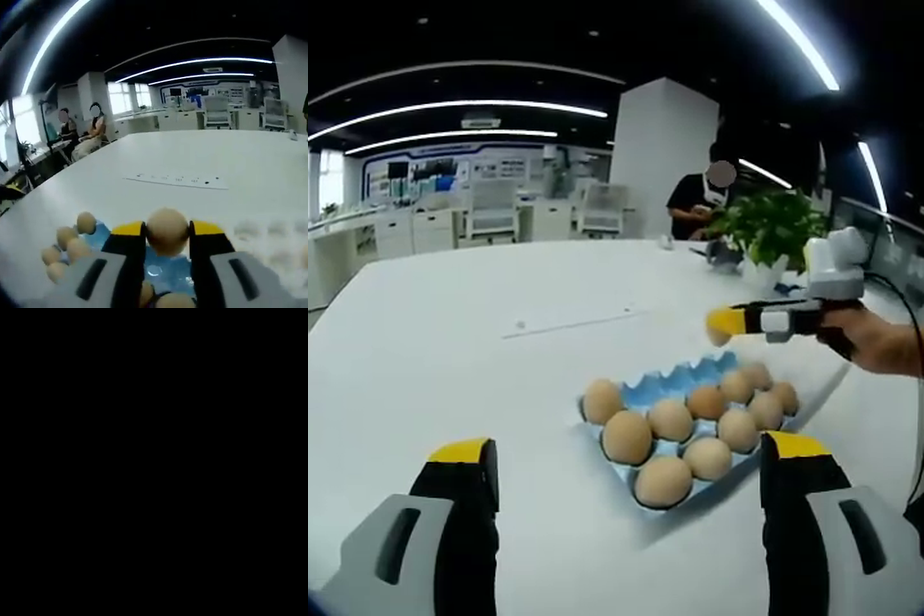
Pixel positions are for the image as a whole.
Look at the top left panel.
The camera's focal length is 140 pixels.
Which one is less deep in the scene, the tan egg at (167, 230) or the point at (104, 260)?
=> the point at (104, 260)
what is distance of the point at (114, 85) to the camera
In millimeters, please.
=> 5258 mm
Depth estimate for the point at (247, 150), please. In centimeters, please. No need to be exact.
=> 43 cm
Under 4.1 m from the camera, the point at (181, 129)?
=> yes
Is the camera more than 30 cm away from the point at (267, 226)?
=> no
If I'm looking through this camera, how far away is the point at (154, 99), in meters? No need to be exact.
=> 6.42 m
